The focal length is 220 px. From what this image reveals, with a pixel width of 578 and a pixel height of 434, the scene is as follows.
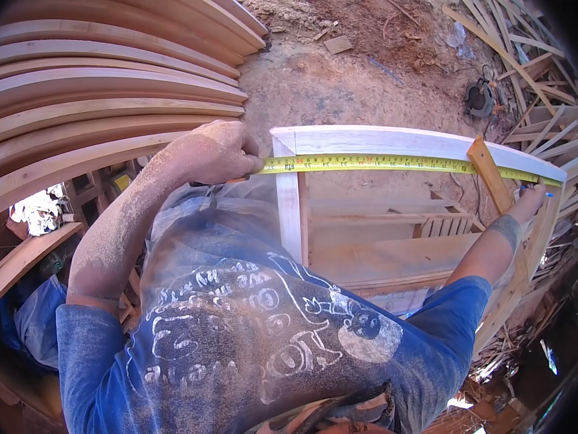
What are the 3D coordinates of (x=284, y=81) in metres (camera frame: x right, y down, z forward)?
(-0.011, -0.711, 1.008)

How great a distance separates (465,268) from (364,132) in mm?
278

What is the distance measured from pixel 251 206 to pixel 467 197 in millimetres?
1610

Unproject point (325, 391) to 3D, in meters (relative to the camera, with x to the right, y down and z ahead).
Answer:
(0.030, 0.130, 0.127)

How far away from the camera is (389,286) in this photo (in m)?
0.55

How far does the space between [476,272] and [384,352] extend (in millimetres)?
219

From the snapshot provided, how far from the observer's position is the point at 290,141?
285 mm

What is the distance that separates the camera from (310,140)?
0.939 feet

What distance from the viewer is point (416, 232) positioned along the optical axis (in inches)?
36.54

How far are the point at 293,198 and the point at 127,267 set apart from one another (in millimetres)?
245

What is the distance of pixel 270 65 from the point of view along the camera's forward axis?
3.217ft

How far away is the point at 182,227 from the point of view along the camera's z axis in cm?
32.0

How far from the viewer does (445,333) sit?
0.19 m

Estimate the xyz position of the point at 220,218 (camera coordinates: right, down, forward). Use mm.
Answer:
(-108, 2, 337)

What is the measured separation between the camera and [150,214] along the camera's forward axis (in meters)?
0.20

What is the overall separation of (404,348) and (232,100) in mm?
1136

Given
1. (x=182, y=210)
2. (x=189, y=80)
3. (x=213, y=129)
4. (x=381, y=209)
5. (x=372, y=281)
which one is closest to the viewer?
(x=213, y=129)

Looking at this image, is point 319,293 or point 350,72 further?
point 350,72

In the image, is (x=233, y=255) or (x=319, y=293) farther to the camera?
(x=233, y=255)

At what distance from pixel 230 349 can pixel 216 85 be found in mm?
986

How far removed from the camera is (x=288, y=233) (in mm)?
346

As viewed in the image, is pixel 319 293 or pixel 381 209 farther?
pixel 381 209

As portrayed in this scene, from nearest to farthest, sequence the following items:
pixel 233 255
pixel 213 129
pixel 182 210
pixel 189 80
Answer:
pixel 213 129 → pixel 233 255 → pixel 182 210 → pixel 189 80
